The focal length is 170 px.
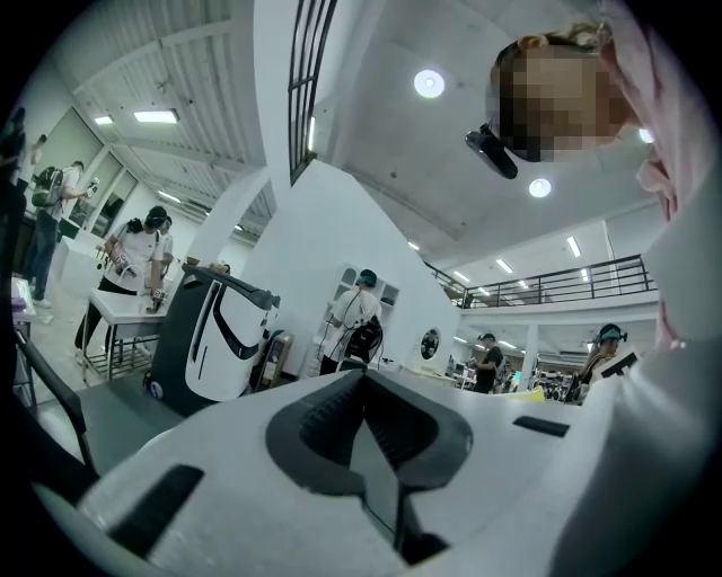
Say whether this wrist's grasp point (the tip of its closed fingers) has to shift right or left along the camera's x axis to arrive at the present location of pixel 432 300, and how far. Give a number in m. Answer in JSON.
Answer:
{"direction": "right", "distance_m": 1.322}

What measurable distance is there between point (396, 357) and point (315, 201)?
113.24 inches

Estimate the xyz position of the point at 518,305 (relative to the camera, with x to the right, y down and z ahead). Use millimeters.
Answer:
(3998, 496, 3374)

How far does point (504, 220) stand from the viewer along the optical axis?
4360 millimetres

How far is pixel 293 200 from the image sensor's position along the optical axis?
2.475 metres

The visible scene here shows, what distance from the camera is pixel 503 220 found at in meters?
4.380

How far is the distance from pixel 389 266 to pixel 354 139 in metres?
4.226

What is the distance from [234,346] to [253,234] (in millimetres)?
4265

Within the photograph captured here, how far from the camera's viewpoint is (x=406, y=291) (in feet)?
9.147

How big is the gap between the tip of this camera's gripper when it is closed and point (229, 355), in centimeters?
119.8

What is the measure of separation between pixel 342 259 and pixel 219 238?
1605 millimetres

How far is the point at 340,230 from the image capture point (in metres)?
2.587

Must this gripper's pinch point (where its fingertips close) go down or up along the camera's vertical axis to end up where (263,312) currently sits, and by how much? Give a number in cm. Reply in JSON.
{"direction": "down", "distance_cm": 13.7}

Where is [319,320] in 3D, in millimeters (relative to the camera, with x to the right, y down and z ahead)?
(-527, 446, 2152)

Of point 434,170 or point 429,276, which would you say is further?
point 434,170

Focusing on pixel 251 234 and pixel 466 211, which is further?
pixel 466 211

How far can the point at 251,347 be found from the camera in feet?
3.409

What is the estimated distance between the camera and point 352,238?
262.1cm

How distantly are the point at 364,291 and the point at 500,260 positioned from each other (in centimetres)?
683.8

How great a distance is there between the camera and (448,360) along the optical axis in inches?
117.25

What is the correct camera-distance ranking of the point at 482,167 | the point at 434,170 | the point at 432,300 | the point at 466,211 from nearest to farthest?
the point at 432,300
the point at 482,167
the point at 434,170
the point at 466,211

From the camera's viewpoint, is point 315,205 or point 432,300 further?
point 432,300

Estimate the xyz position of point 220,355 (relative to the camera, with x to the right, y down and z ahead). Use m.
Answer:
(-0.870, 0.432, 0.839)

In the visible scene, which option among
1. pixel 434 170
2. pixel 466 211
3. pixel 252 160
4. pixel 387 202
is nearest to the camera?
pixel 252 160

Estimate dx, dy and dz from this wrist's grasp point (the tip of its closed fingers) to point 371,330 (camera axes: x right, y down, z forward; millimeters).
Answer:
(88, 324, 1303)

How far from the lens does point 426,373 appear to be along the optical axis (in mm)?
2361

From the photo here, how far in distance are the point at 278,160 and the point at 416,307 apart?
2.978 m
